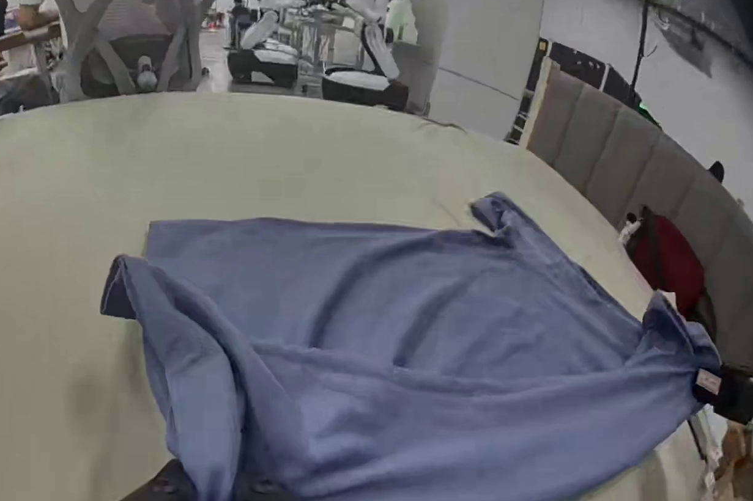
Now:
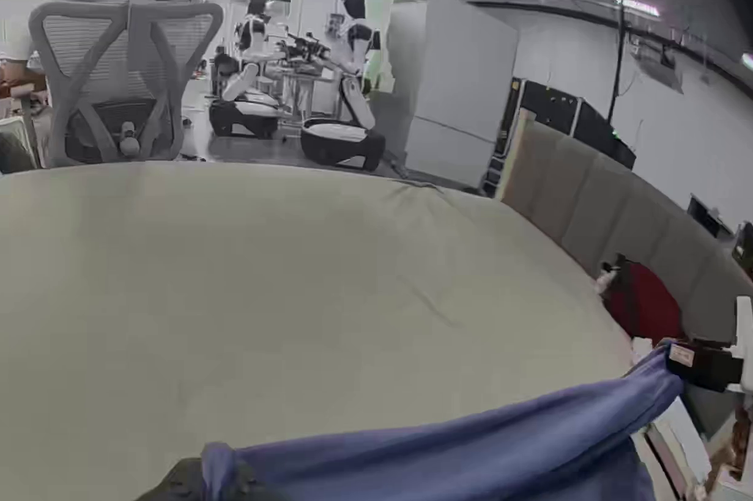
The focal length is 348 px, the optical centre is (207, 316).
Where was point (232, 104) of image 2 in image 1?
[251, 52]
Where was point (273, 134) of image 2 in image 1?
[294, 82]
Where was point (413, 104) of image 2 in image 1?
[438, 56]
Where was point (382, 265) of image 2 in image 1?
[405, 183]
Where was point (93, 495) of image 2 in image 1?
[102, 375]
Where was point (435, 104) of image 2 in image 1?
[459, 58]
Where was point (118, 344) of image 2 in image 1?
[135, 238]
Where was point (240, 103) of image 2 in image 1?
[259, 51]
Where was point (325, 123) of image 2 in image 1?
[346, 71]
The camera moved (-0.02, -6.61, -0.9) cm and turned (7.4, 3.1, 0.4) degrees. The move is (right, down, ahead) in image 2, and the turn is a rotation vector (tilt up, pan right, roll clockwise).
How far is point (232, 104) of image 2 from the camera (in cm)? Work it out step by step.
In image 1: (251, 52)
Lens distortion: too large to triangulate
Depth by eye ≈ 305.9 cm
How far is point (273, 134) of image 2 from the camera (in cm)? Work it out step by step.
In image 1: (294, 82)
Lens distortion: too large to triangulate
Depth by eye ≈ 323.9 cm
